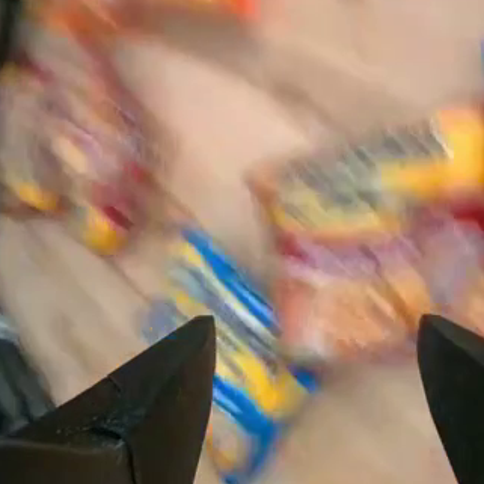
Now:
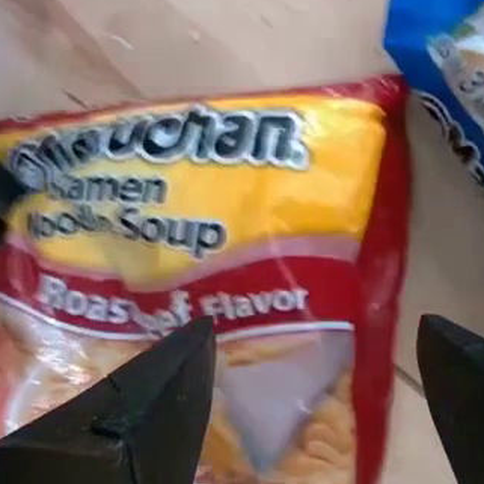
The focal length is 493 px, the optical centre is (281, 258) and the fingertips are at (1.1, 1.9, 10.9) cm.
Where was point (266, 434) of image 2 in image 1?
[444, 287]
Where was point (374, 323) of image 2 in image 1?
out of view
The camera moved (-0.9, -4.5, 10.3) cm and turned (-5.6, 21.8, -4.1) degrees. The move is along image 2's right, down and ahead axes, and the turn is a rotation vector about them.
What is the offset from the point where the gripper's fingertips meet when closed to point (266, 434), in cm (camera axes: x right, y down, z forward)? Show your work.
In image 1: (444, 287)
Lens distortion: small
With the camera's turn undone = (444, 287) rotated by (5.6, -21.8, 4.1) degrees = (250, 242)
Disparity in y = 242 - 434 = -192 px
Pixels from centre = 242 - 258 = -16 px
Depth = (focal length * move down - pixels from centre * move ahead) / disparity = (493 * (-4.5) - (-16) * 10.3) / (-192) = (-2218.5 - (-164.8)) / (-192) = -2053.7 / (-192) = 10.7 cm
Right of the camera = (x - centre x) * depth / focal length = (266 - 281) * 10.7 / 493 = -0.3 cm
Down from the camera = (y - centre y) * depth / focal length = (434 - 258) * 10.7 / 493 = 3.8 cm
Offset = (right, down, depth) - fingertips = (-0.3, 3.8, 10.7) - (1.1, 1.9, 10.9) = (-1.4, 1.9, -0.2) cm
Between the fingers? maybe
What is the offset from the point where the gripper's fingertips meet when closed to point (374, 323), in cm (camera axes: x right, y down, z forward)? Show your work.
In image 1: out of view, so can't triangulate
Depth: about 12.3 cm
Right of the camera = (x - centre x) * depth / focal length = (374 - 281) * 12.3 / 493 = 2.3 cm
Down from the camera = (y - centre y) * depth / focal length = (323 - 258) * 12.3 / 493 = 1.6 cm
Offset = (right, down, depth) - fingertips = (2.3, 1.6, 12.3) - (1.1, 1.9, 10.9) = (1.2, -0.3, 1.4) cm
Between the fingers? maybe
